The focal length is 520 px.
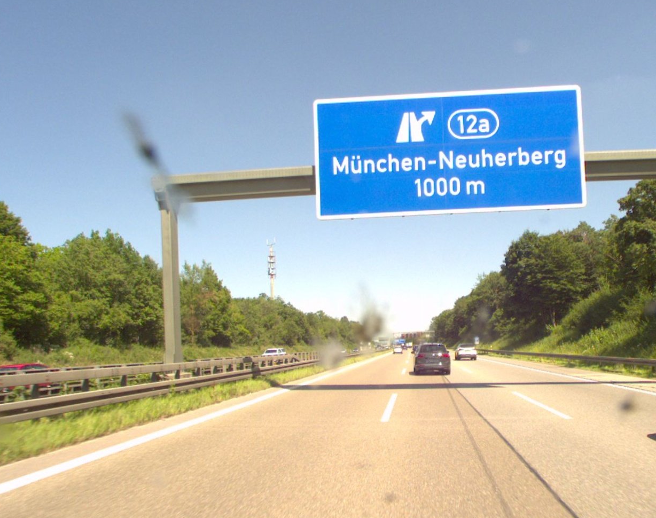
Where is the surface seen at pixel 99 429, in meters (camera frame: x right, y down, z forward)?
(-3.90, 2.96, 9.24)

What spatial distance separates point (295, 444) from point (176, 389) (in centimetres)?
633

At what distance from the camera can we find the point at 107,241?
2726 inches

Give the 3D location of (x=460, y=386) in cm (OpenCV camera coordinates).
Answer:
(477, 451, 1767)

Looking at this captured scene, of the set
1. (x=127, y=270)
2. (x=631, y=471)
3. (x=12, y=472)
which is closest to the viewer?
(x=631, y=471)

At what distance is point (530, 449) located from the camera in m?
6.74

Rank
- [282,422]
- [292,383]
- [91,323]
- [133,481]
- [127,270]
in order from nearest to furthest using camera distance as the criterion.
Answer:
[133,481] < [282,422] < [292,383] < [91,323] < [127,270]

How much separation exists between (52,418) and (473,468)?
23.8 feet

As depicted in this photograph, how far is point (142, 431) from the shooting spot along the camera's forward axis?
386 inches

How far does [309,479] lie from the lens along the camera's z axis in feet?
18.7

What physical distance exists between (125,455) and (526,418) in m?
7.18

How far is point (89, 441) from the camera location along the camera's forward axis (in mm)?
8789

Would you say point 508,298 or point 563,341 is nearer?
point 563,341

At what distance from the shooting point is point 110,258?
63179mm

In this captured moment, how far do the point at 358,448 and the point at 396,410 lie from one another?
15.2 ft

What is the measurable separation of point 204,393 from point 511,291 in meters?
58.6

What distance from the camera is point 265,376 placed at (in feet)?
71.6

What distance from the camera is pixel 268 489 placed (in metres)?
5.51

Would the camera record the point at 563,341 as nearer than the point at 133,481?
No

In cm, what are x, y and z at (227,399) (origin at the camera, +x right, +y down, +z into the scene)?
(-287, 410, 1529)

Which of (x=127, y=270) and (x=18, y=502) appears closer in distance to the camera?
(x=18, y=502)

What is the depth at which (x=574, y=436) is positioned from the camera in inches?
300

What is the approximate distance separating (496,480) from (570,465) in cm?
130
